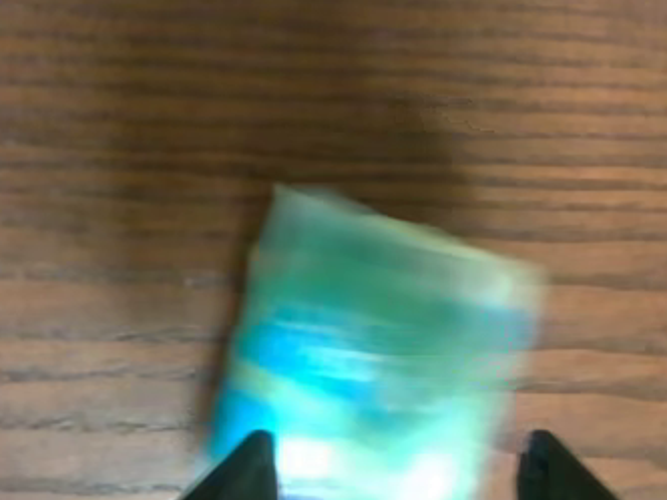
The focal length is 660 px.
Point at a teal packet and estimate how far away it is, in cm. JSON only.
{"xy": [384, 330], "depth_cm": 15.4}
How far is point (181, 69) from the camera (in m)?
0.15
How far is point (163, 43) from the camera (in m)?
0.14
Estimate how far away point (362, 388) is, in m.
0.15
